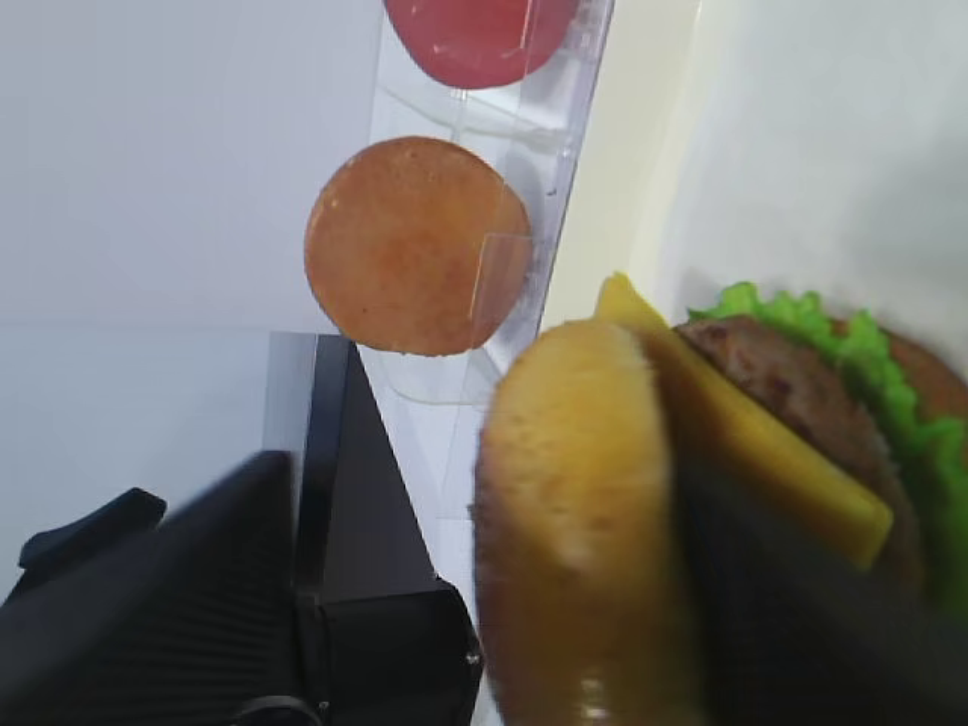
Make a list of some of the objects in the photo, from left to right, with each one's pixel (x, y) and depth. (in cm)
red tomato slice: [462, 44]; 28.8 cm
clear plastic tray: [530, 130]; 33.7 cm
yellow cheese slice: [707, 413]; 13.5 cm
brown burger patty: [788, 378]; 13.0 cm
green lettuce: [927, 454]; 12.1 cm

